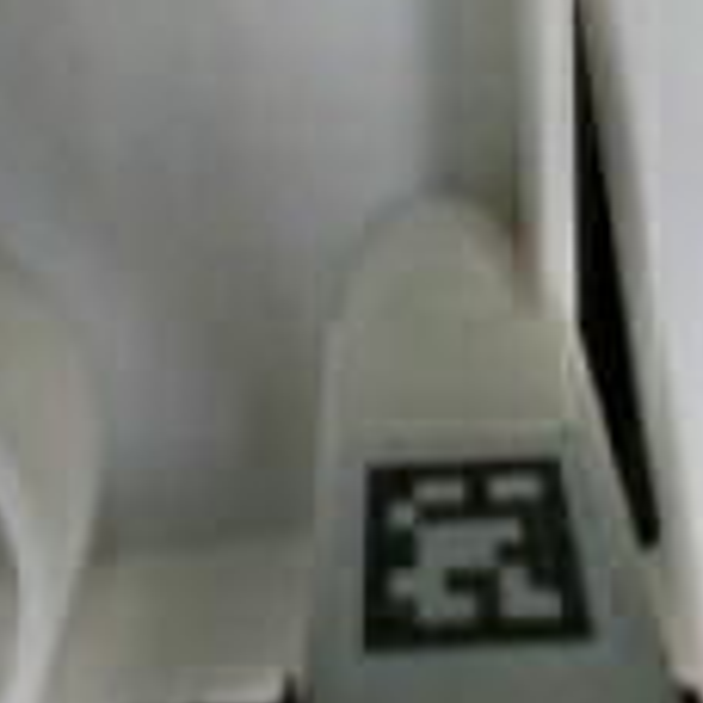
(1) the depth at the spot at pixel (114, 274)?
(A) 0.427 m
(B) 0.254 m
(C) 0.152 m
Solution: (C) 0.152 m
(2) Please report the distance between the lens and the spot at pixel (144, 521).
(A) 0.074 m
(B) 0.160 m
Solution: (B) 0.160 m
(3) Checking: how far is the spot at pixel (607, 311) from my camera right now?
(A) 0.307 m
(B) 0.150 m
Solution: (B) 0.150 m
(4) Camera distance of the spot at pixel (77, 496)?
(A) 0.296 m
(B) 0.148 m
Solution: (B) 0.148 m
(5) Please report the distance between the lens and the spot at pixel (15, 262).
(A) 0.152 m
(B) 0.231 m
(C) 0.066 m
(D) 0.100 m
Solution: (A) 0.152 m
